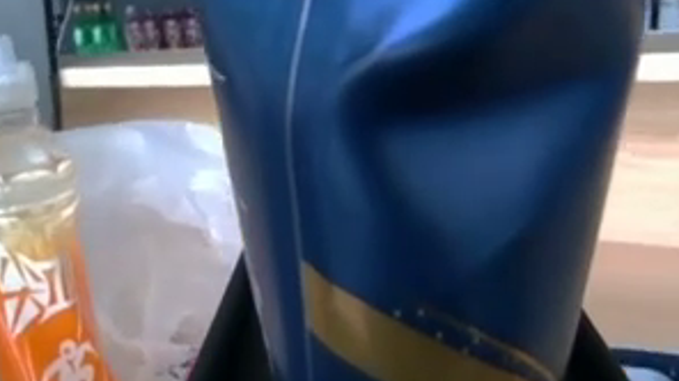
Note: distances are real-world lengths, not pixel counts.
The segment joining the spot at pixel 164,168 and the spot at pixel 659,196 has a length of three hundred eighty-nine millimetres.
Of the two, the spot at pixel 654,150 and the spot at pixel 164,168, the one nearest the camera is the spot at pixel 164,168.
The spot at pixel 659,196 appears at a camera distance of five hundred ninety-eight millimetres.
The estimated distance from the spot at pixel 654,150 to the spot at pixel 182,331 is three hundred eighty-five millimetres.
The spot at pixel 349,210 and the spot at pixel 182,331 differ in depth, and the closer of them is the spot at pixel 349,210.
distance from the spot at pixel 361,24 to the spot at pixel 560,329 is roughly thirty-two millimetres
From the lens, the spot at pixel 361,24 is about fifty-one millimetres away.
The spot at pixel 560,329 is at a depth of sixty-four millimetres.
